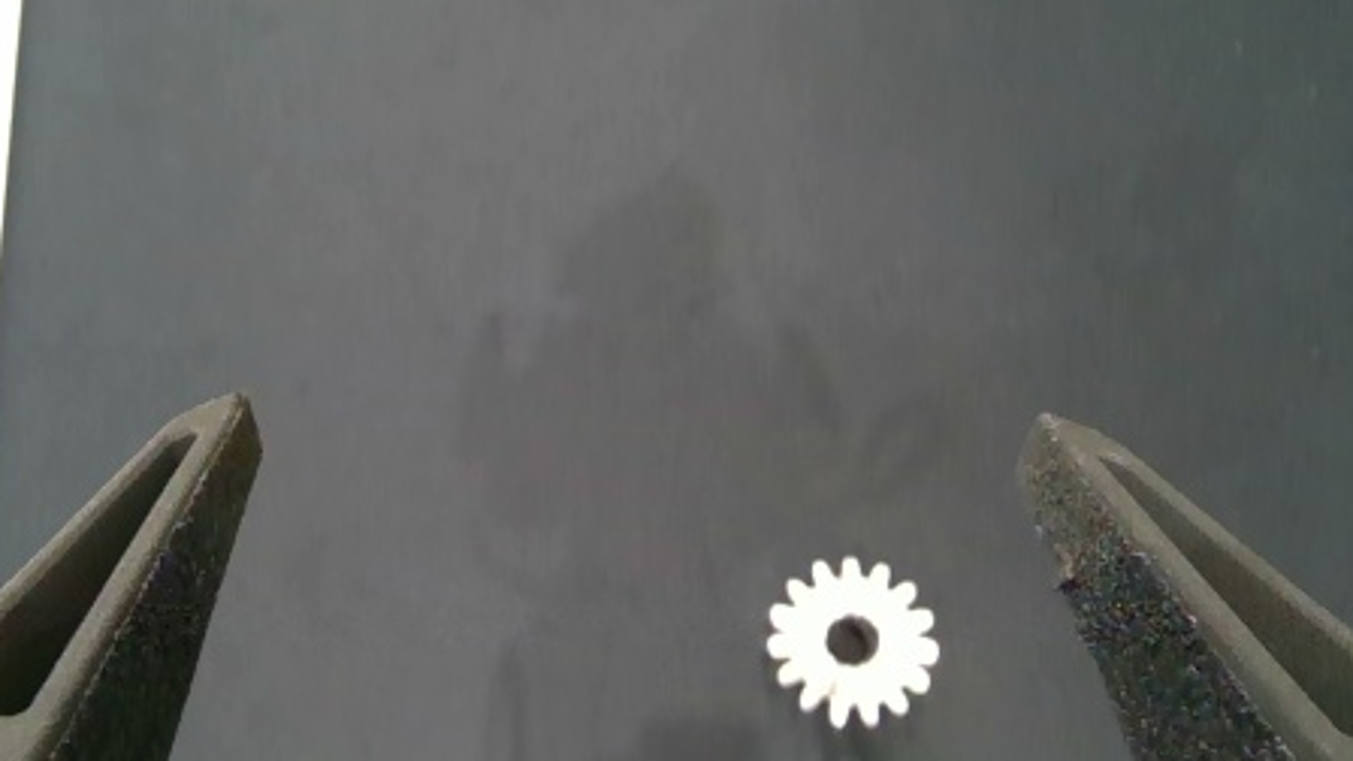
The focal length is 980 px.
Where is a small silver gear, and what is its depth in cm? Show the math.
Position in the image: (850, 644)
Opposite edges: (772, 657), (927, 629)
Size in the image = √((927 − 772)² + (657 − 629)²) = 158 px
Physical size ≈ 4.7 cm
Distance from the camera = focal length × physical size / size in the image = 980 × 4.7 / 158 = 29.2 cm
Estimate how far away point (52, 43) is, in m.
0.43
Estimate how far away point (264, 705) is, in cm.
35.0
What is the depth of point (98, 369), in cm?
38.7
